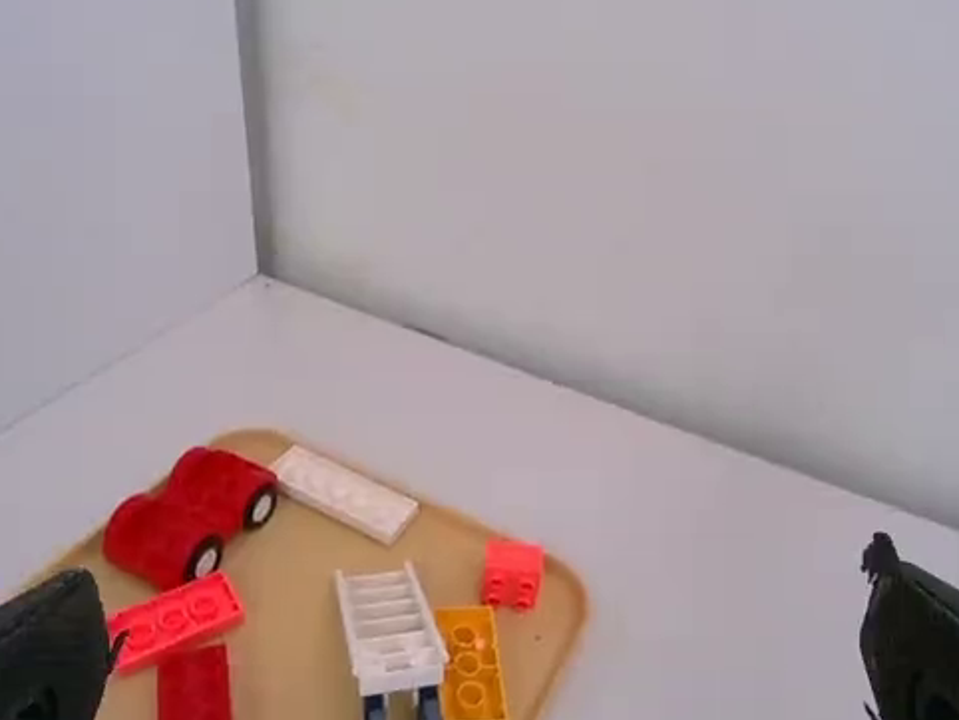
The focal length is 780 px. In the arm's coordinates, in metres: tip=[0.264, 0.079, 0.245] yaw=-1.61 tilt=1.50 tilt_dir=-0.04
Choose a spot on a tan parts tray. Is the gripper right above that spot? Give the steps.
Tan parts tray: pixel (291, 605)
Where the gripper would land: below the picture
Error right in the picture ≈ -0.080 m
Error up in the picture ≈ 0.225 m
Picture right, in the arm's axes = (cos(yaw), sin(yaw)) = (cos(-1.61), sin(-1.61)) = (-0.039, -0.999)
Picture up, in the arm's axes = (-sin(yaw), cos(yaw)) = (0.999, -0.039)
Move = error right * picture right + error up * picture up = -0.080 * (-0.039, -0.999) + 0.225 * (0.999, -0.039) = (0.228, 0.071) m
Goal = tip + move = (0.264, 0.079) + (0.228, 0.071) = (0.492, 0.150) m
Length of the move = sqrt(0.228^2 + 0.071^2) = 0.239 m
Lined up (within 0.02 m)? 0.239 >= 0.02, so no
